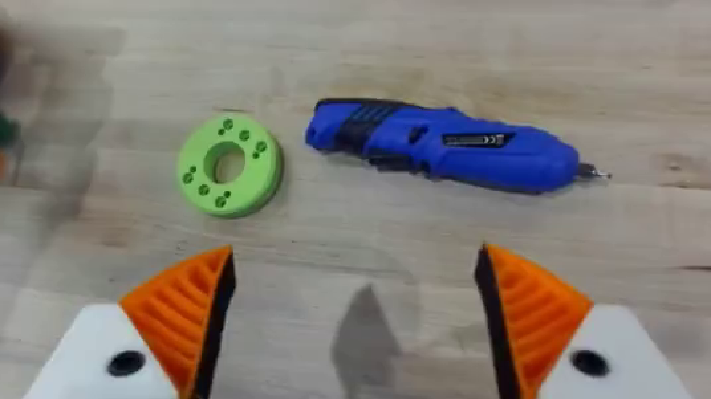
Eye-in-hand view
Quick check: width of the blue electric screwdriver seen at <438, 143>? Side to side, the width of the blue electric screwdriver seen at <438, 143> is about 4.8 centimetres.
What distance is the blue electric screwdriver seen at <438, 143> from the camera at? From the lens, the blue electric screwdriver seen at <438, 143> is about 35.6 centimetres away.
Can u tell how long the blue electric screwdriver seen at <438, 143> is The object referred to as the blue electric screwdriver seen at <438, 143> is roughly 22.0 centimetres long.
